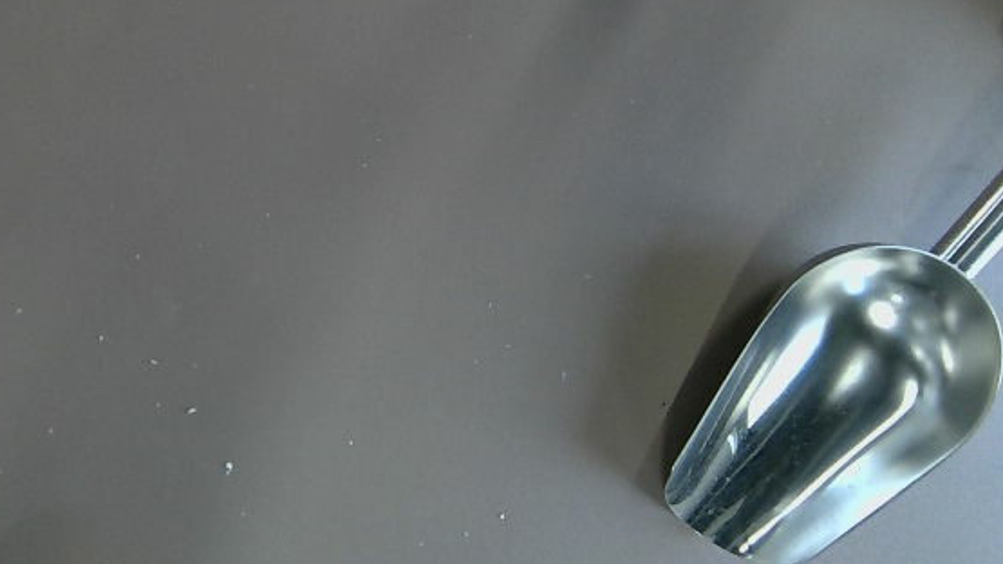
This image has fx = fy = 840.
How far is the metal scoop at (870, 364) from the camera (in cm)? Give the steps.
True size ≈ 9.7 cm
Edge pixels: (802, 273), (942, 460)
Size in pixels = √((942 − 802)² + (460 − 273)²) = 234 px
Depth = focal length × true size / size in pixels = 840 × 9.7 / 234 = 34.8 cm
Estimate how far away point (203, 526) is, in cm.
33.4
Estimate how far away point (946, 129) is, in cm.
38.3
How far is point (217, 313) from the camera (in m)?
0.337
